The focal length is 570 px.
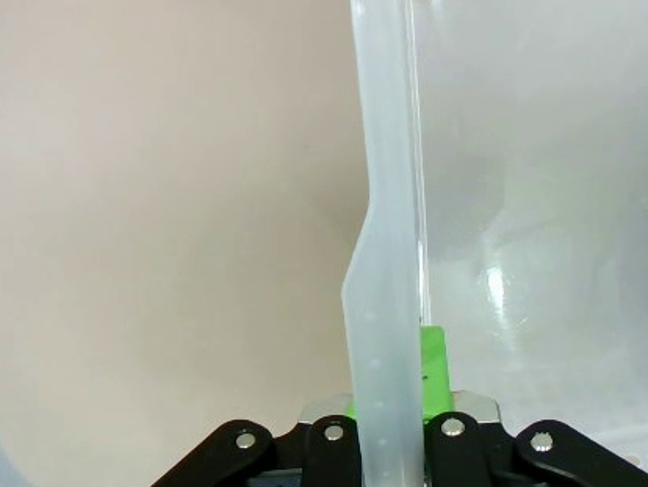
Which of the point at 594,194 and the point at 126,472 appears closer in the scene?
the point at 594,194

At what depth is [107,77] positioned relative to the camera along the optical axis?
11.12 inches

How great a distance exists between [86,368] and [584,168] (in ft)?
1.131

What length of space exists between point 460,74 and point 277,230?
11.9 cm

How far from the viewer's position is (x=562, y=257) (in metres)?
0.224

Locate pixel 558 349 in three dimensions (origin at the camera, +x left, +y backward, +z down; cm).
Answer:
(-10.6, -24.2, 5.0)

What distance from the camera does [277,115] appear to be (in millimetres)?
255

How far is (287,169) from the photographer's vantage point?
264 mm

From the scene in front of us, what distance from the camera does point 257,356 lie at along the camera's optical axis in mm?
313

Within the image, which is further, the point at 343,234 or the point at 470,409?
the point at 343,234

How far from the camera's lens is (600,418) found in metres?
0.247

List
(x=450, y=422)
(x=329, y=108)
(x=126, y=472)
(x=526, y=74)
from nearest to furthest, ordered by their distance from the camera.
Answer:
(x=450, y=422), (x=526, y=74), (x=329, y=108), (x=126, y=472)

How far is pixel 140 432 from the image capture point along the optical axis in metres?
0.384

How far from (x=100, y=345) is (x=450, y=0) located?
30.4cm

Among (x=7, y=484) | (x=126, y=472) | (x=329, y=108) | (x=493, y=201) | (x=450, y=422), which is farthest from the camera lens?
(x=7, y=484)

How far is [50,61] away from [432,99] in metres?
0.224

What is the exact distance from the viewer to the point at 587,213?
0.703ft

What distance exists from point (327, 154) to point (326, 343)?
100mm

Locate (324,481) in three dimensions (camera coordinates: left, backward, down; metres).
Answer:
(0.001, -0.100, 0.044)

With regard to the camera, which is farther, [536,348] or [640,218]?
[536,348]

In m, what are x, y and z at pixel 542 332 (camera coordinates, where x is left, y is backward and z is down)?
(-0.097, -0.241, 0.041)

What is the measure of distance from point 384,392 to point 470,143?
5.14 inches

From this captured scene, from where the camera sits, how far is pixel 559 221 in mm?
219
